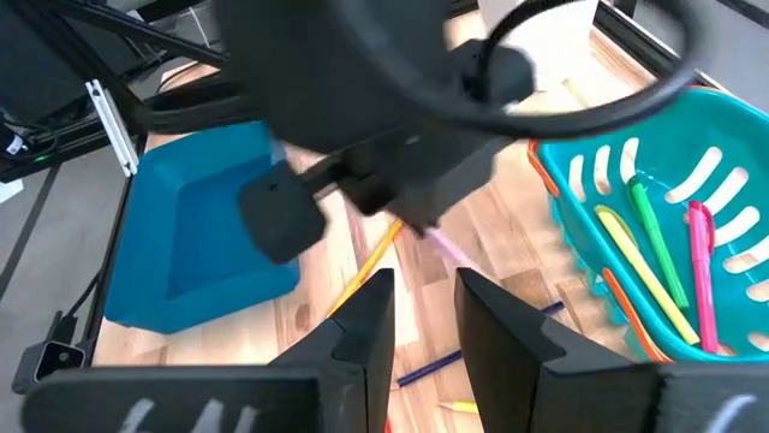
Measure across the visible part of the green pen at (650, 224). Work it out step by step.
Physical span ≈ 13.0 cm
Endpoints: (630, 178), (685, 307)
Span in pixels = sqrt((685 - 630)^2 + (307 - 178)^2) = 140 px
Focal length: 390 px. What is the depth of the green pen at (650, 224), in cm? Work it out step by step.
Depth = focal length * physical span / span in pixels = 390 * 13.0 / 140 = 36.2 cm
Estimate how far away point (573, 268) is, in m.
0.365
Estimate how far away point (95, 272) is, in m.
1.740
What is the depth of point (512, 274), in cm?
37.6
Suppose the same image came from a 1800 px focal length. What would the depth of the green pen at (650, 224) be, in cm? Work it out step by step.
Depth = focal length * physical span / span in pixels = 1800 * 13.0 / 140 = 167.1 cm
